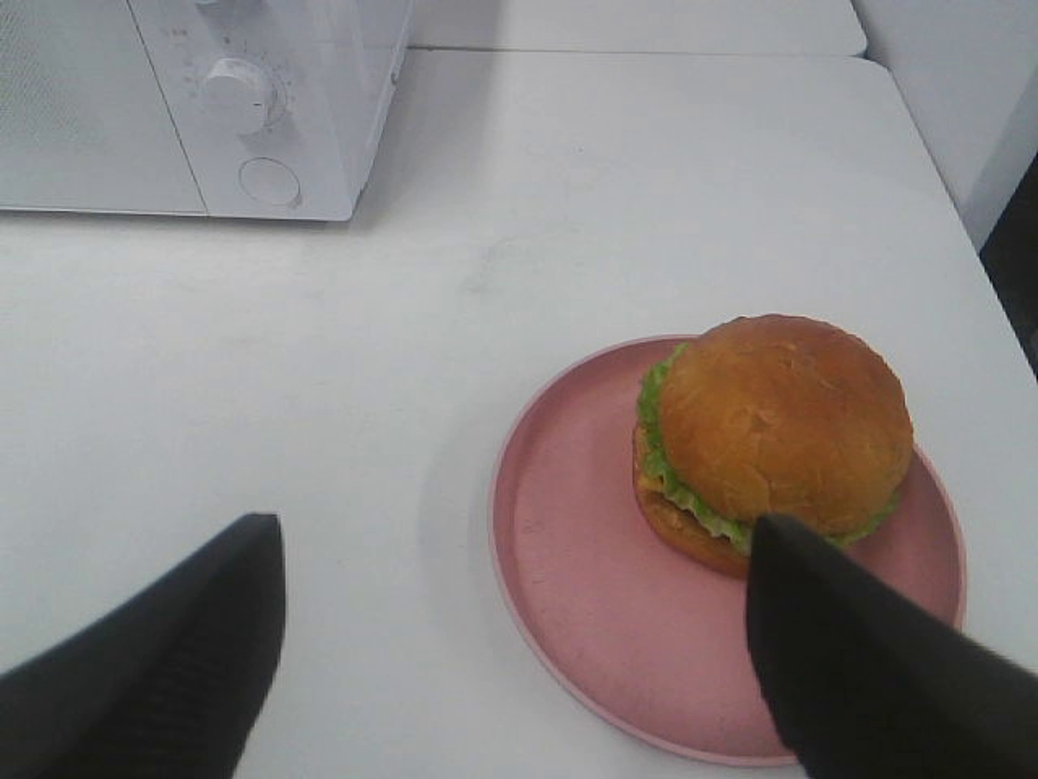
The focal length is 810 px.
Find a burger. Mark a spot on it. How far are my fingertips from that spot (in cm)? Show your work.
Where the fingertips would meet: at (520, 569), depth: about 12.0 cm
Burger: at (779, 426), depth: about 32.0 cm
Forward = object depth - fingertip depth = 32.0 - 12.0 = 20.0 cm
Right of the fingertips: about 10.2 cm
Down from the fingertips: about -0.5 cm
Straight-line distance = sqrt(forward^2 + right^2 + down^2) = sqrt(20.0^2 + 10.2^2 + (-0.5)^2) = 22.5 cm
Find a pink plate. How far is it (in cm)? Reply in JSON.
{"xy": [568, 537], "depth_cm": 38.7}
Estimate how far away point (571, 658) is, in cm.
34.9
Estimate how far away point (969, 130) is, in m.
0.548
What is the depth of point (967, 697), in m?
0.074
